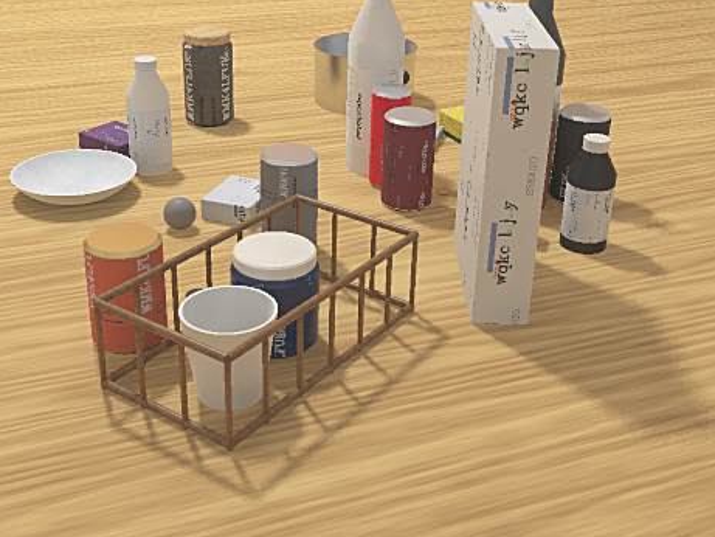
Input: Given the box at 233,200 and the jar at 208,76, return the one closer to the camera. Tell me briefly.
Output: The box, by the look of it.
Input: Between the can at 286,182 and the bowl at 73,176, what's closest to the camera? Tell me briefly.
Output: Should be the can.
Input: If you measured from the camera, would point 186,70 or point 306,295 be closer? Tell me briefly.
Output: Going with point 306,295.
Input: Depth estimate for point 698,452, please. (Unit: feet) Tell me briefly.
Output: Maybe 2.8 ft.
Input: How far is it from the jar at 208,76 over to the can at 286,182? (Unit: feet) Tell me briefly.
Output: Somewhere around 1.5 ft.
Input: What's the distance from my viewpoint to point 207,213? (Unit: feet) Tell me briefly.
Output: About 4.1 ft.
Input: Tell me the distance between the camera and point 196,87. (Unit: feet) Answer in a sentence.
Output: Its depth is about 5.0 ft.
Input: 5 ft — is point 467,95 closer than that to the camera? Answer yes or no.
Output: yes
